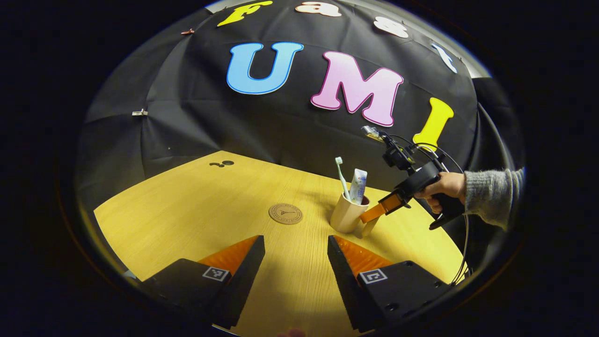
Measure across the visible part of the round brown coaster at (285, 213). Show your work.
Actual size ≈ 9.2 cm
Edge pixels: (268, 209), (301, 218)
Size in the image = √((301 - 268)² + (218 - 209)²) = 34 px
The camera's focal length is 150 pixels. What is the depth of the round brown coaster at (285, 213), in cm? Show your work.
Depth = focal length × actual size / size in the image = 150 × 9.2 / 34 = 40.6 cm
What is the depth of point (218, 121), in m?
0.623
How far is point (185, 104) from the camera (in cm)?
54.8
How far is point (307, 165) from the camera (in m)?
0.702
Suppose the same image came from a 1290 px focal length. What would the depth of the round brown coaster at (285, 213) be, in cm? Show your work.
Depth = focal length × actual size / size in the image = 1290 × 9.2 / 34 = 349.1 cm
